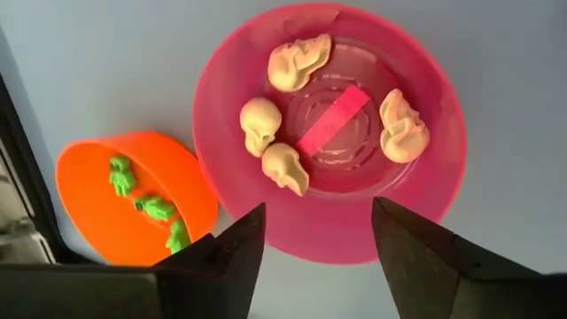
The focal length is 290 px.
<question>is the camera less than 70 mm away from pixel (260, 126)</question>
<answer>no</answer>
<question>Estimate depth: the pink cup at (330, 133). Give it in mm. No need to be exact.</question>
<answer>159 mm</answer>
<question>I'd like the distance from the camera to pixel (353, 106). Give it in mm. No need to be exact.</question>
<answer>148 mm</answer>
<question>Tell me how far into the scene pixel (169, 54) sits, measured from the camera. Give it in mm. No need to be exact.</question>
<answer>177 mm</answer>
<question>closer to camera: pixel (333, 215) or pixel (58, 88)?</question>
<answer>pixel (333, 215)</answer>
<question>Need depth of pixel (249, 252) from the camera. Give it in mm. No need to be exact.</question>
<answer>79 mm</answer>
